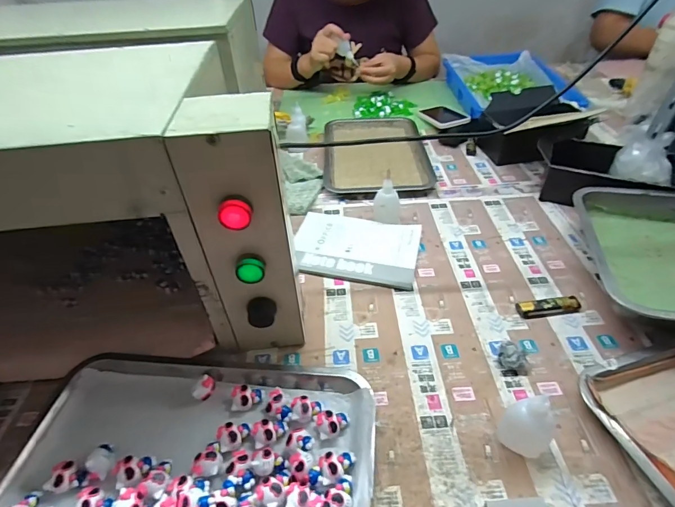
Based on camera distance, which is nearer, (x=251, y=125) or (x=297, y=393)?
(x=251, y=125)

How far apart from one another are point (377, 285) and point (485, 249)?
0.607 ft

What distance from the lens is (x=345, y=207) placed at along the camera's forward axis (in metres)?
0.688

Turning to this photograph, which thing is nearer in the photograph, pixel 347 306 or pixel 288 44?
pixel 347 306

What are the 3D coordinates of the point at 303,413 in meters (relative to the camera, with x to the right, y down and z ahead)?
(-0.034, 0.162, 0.390)

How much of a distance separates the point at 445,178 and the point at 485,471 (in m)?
0.515

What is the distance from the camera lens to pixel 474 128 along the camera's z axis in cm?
83.8

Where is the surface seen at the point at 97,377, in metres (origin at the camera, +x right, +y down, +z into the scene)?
(-0.276, 0.141, 0.441)

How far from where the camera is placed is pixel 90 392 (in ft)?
1.412

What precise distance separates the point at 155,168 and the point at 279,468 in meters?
0.288

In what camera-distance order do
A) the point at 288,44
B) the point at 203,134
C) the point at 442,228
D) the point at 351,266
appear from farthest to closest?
the point at 288,44, the point at 442,228, the point at 351,266, the point at 203,134

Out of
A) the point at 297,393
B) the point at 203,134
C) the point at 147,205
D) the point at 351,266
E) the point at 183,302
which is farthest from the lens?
the point at 351,266

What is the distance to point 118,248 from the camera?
599 mm

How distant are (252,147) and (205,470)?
29.4 centimetres

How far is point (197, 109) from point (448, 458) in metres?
0.395

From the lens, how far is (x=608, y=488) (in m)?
0.351

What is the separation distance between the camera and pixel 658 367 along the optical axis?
429 mm

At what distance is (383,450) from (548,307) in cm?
28.2

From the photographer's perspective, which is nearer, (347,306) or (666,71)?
(347,306)

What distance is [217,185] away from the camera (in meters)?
0.321

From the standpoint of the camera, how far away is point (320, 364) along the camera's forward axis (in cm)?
45.7

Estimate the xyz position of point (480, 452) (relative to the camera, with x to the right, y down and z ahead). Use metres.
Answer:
(0.141, 0.196, 0.379)

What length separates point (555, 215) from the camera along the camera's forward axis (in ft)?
2.101
